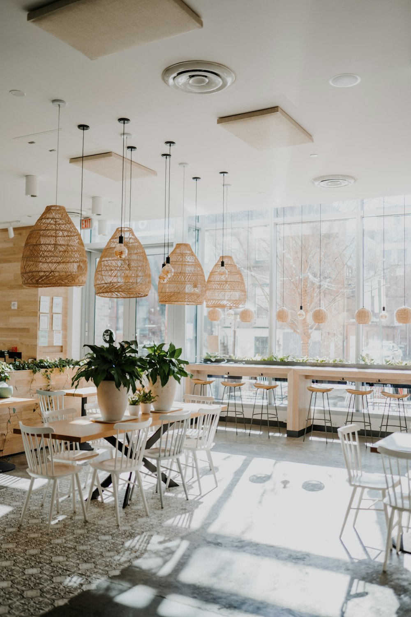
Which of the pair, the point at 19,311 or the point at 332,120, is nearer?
the point at 332,120

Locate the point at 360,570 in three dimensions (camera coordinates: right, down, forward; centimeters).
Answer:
(112, 189, 375)

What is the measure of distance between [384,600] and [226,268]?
160 inches

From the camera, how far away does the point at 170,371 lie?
5.75 m

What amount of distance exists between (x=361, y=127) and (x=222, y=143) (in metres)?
1.41

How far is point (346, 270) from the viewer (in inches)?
380

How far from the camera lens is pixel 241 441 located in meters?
8.24

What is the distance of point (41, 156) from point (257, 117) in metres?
2.73

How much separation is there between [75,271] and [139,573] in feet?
8.15

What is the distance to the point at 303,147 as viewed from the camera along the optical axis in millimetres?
5598

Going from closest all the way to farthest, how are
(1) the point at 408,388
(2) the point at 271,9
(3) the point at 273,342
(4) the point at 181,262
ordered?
(2) the point at 271,9
(4) the point at 181,262
(1) the point at 408,388
(3) the point at 273,342

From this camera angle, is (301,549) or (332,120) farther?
(332,120)

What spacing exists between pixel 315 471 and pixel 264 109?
4315mm

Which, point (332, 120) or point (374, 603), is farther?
point (332, 120)

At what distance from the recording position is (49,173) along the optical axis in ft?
21.8

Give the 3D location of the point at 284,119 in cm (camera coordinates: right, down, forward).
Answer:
(71, -170, 466)

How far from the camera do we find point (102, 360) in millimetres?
5238

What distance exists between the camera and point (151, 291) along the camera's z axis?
1095 centimetres

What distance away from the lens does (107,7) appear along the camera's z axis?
3.01m

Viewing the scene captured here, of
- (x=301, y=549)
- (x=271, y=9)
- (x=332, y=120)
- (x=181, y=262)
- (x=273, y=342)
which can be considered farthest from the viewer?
(x=273, y=342)

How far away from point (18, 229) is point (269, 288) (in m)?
5.22

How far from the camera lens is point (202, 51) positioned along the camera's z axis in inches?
143

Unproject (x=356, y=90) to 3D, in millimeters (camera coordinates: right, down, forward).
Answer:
(1232, -1774, 4215)
